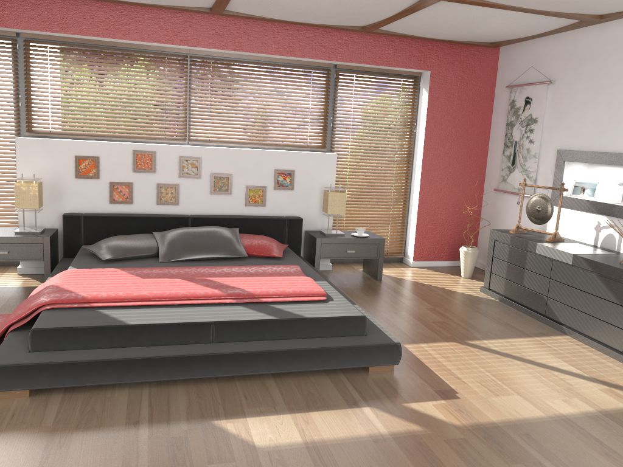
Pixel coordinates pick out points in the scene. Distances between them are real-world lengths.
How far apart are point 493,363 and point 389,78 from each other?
134 inches

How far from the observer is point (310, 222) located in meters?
5.47

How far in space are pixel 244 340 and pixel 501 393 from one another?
58.2 inches

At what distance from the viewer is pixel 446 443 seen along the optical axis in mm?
2484

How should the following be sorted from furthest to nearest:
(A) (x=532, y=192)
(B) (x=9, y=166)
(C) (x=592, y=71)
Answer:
(A) (x=532, y=192), (B) (x=9, y=166), (C) (x=592, y=71)

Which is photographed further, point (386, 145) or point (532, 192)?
point (386, 145)

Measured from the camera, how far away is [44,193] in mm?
4743

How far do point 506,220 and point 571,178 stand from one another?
2.95 feet

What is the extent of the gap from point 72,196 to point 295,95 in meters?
2.34

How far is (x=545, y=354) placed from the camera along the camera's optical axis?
3648mm

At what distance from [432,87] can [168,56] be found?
2.69 meters

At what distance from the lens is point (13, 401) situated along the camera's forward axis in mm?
2626

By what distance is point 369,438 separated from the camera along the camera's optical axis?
2.49 meters

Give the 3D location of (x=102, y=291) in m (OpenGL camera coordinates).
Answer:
(-1.26, -0.35, -3.25)

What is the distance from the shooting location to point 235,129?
5.43m

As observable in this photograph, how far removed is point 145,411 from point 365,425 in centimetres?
107

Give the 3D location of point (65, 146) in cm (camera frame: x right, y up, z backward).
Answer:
(-215, 76, -472)

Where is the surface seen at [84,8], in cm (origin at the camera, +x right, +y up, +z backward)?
(-196, 194, -465)

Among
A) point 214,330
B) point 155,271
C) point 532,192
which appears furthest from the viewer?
point 532,192

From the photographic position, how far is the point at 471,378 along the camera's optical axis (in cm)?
319

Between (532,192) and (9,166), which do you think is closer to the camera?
(9,166)

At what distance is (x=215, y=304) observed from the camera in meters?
3.31
